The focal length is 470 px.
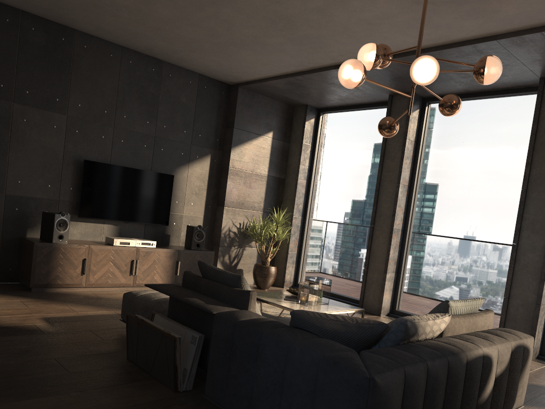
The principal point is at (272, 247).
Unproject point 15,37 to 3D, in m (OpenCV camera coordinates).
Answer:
(-2.82, -2.31, 5.17)

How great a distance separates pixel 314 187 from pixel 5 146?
4.47m

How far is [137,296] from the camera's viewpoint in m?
4.06

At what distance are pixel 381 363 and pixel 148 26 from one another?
4.65 m

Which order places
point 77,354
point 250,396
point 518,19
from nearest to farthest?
point 250,396
point 77,354
point 518,19

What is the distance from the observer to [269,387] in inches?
91.6

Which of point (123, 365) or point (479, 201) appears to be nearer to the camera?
point (123, 365)

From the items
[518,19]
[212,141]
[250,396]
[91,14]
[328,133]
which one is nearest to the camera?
[250,396]

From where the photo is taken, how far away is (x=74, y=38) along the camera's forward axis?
18.3 ft

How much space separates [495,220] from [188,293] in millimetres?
4113

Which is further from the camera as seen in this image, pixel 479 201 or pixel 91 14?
pixel 479 201

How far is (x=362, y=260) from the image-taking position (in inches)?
276

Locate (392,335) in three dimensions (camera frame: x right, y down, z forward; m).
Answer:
(0.63, 0.46, 2.48)

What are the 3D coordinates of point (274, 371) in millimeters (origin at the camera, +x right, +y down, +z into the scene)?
(9, 609, 2312)

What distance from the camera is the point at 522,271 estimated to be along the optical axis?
513 centimetres

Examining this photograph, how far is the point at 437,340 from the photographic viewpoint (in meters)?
2.68

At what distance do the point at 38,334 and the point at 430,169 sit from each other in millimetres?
5018

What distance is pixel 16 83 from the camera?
523cm

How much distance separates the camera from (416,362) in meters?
2.22

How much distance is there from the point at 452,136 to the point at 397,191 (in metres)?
0.96

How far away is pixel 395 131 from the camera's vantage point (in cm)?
427

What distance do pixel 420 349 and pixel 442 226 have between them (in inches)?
161

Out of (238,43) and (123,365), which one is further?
(238,43)
